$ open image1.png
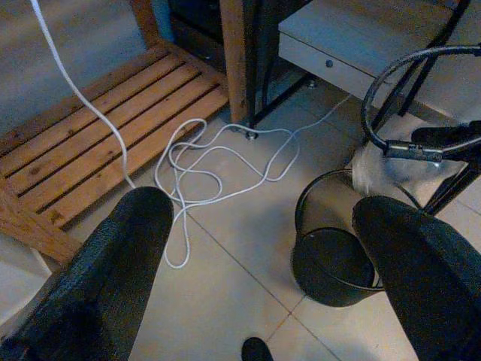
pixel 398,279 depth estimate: 77 mm.
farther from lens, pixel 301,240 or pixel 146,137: Pixel 146,137.
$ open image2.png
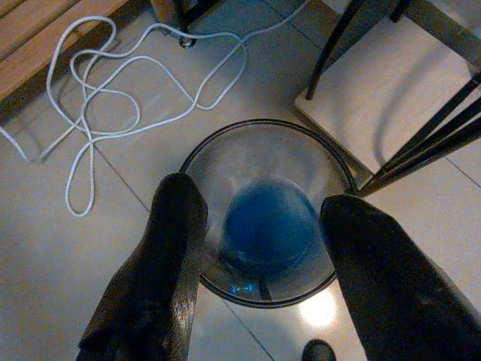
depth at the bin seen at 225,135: 419 mm.
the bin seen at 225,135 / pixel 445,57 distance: 537 mm.
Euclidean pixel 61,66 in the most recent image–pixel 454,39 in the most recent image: 861 mm.
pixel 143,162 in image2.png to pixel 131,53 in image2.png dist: 273 mm.
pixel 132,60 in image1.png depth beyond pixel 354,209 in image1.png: 916 mm.
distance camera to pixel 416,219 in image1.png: 76 mm.
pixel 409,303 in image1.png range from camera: 73 mm.
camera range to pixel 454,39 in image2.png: 634 mm.
